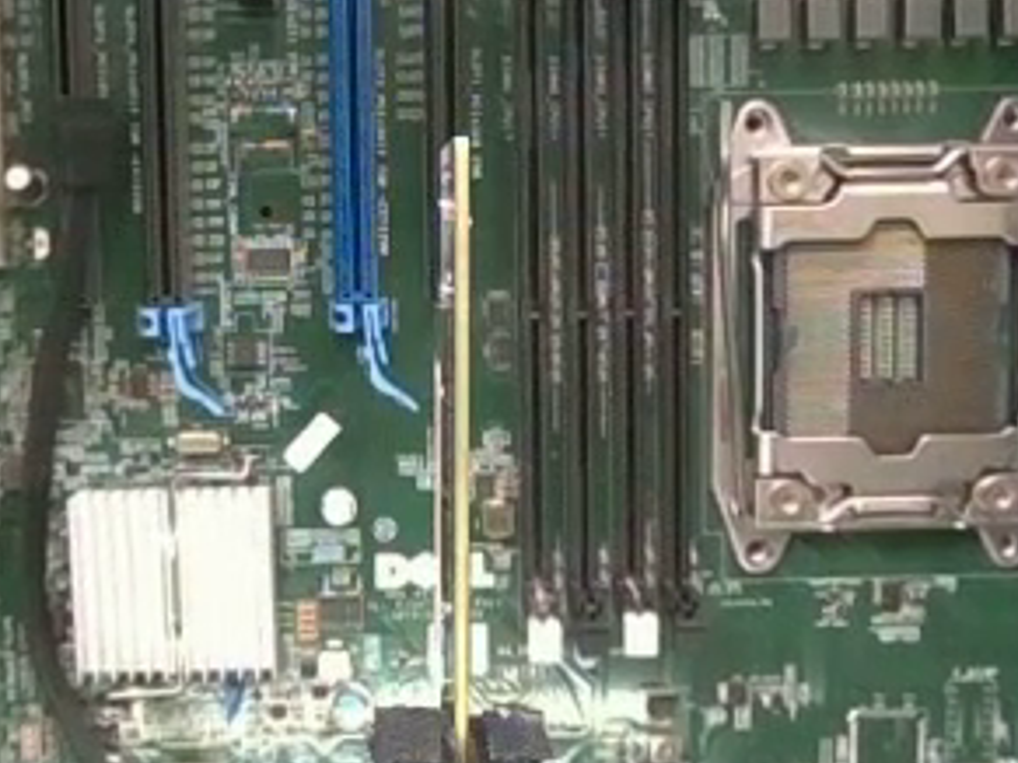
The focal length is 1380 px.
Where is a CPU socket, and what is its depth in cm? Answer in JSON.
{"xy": [893, 323], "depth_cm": 30.0}
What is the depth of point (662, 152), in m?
0.30
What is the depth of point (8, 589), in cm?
31.0
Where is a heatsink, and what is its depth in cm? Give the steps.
Location: (173, 575)
Opposite edges: (74, 584), (273, 575)
Span in the image = sqrt((273 - 74)^2 + (584 - 575)^2) = 199 px
Physical span: about 4.4 cm
Depth = focal length * physical span / span in the image = 1380 * 4.4 / 199 = 30.5 cm
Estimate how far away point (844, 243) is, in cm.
29.8
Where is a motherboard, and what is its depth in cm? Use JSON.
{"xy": [264, 5], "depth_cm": 29.9}
